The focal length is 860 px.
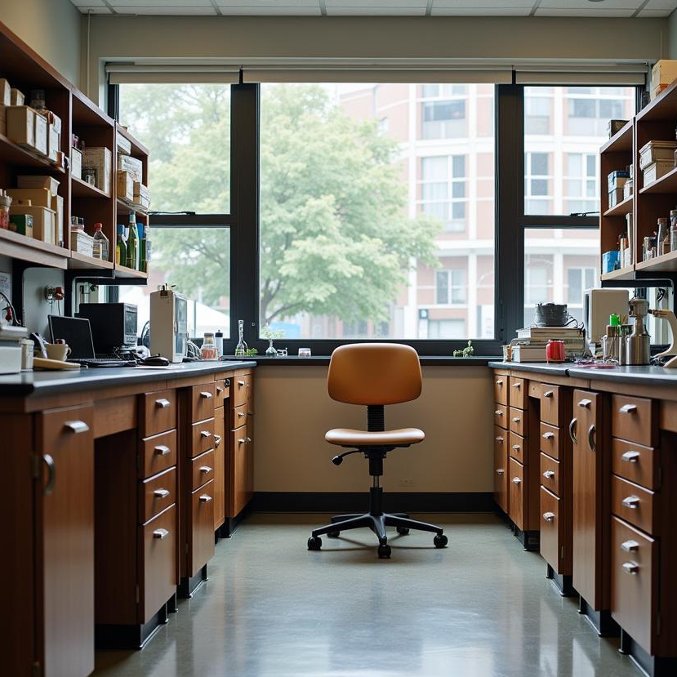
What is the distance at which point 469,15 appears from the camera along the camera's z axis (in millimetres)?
5350

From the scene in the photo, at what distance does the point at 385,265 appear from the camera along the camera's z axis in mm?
5714

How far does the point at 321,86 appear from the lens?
5.69 meters

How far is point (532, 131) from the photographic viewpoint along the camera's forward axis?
5.62m

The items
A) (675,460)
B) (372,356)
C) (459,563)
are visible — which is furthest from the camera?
(372,356)

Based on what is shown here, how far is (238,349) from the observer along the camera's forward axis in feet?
17.9

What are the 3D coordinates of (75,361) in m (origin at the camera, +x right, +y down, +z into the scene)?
(-1.16, 0.10, 3.84)

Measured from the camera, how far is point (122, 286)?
5563 mm

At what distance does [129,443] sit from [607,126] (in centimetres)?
363

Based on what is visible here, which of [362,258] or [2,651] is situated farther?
[362,258]

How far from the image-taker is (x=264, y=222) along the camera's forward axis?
5.69 meters

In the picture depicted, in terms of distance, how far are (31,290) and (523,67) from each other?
3256 mm

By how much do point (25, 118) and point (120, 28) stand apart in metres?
2.37

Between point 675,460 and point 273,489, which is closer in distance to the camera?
point 675,460

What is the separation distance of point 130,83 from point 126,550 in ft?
12.2

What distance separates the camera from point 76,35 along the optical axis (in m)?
5.33

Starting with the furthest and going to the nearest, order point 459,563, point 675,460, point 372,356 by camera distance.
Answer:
point 372,356 → point 459,563 → point 675,460

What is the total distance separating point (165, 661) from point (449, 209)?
3.78 meters

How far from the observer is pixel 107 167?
4.34 m

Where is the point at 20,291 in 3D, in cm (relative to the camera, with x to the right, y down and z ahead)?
(-144, -21, 396)

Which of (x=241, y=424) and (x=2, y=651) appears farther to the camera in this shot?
(x=241, y=424)

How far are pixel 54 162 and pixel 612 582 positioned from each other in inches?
108

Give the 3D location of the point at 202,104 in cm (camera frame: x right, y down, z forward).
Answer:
(-88, -151, 567)
